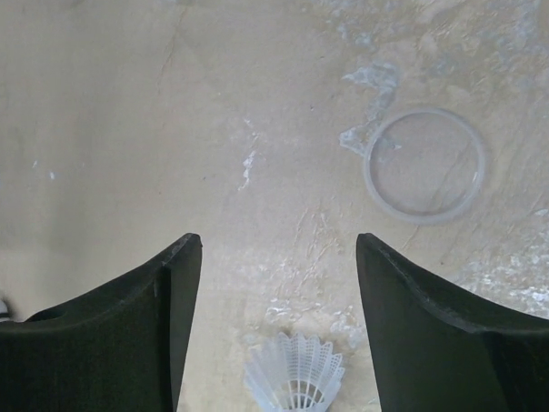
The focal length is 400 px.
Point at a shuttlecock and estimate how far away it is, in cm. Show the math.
Pixel: (295, 371)
Edge pixels: (245, 372), (344, 372)
Size in the image = 344 - 245 = 99 px
Actual size: about 7.5 cm
Distance from the camera = focal length * actual size / size in the image = 400 * 7.5 / 99 = 30.3 cm
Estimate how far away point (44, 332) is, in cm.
5.4
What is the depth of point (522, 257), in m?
0.222
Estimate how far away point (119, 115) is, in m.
0.303
